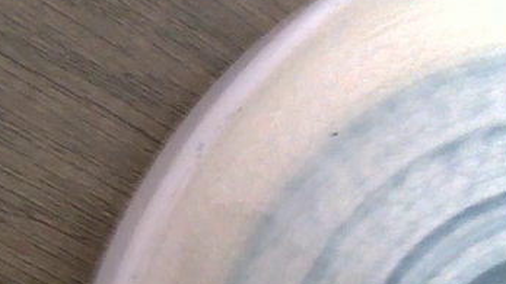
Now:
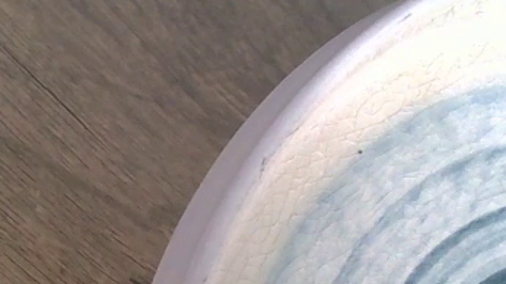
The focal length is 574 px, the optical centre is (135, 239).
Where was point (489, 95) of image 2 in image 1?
moved
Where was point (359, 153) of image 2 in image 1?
moved
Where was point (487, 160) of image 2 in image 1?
moved
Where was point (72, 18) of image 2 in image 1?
out of view
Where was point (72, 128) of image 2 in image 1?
out of view
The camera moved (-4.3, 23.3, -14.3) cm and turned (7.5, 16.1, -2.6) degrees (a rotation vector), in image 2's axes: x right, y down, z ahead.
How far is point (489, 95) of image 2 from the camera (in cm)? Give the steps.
Same point in image 1: it moved, so can't triangulate
Depth by eye ≈ 10.7 cm
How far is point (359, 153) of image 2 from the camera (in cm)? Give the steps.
Same point in image 1: it moved, so can't triangulate
Depth by eye ≈ 9.9 cm
